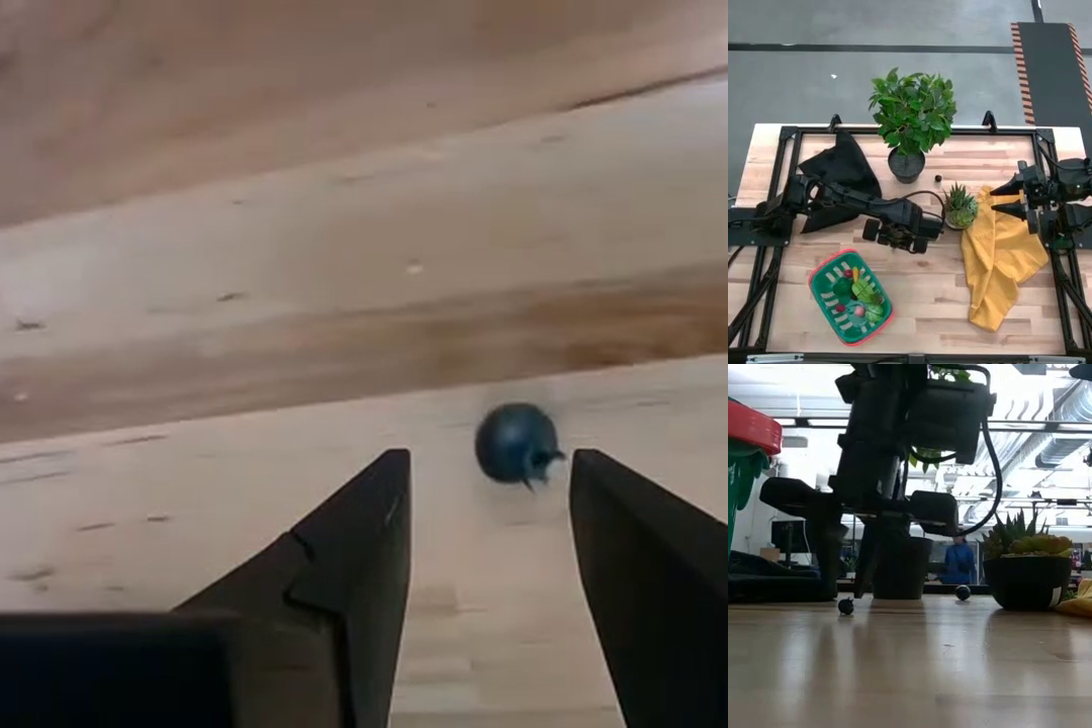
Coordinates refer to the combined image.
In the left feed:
In the plane normal to the approach direction, the tool must move to align with the small round dark berry at pixel [516, 441] by 0.3 cm to the right and 0.2 cm up.
